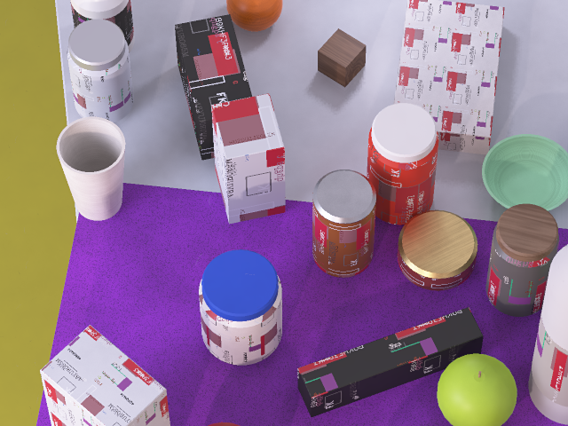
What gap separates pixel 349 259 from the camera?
243.3 centimetres

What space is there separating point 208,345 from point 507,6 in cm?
56.3

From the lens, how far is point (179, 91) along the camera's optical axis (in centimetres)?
259.7

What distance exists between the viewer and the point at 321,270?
2.47 m

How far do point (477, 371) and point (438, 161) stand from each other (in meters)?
0.31

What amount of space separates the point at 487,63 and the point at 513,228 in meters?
0.29

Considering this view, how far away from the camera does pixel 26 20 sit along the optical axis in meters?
3.52

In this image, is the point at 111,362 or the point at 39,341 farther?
the point at 39,341

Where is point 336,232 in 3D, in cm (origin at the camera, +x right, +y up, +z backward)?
(5.5, -2.0, -238.5)

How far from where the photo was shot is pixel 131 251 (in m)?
2.49

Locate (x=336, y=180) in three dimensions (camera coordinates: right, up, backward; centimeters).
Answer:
(5.5, 3.4, -239.0)

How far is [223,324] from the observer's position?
92.15 inches

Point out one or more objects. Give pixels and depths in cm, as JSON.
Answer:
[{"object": "block", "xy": [342, 58], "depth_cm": 257.3}, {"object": "can", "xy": [343, 223], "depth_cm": 236.8}]

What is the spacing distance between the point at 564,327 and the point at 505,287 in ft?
0.61

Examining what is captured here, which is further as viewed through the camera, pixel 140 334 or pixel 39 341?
pixel 39 341

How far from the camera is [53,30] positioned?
11.525 feet

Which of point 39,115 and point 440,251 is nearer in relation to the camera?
point 440,251

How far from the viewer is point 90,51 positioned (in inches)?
97.64
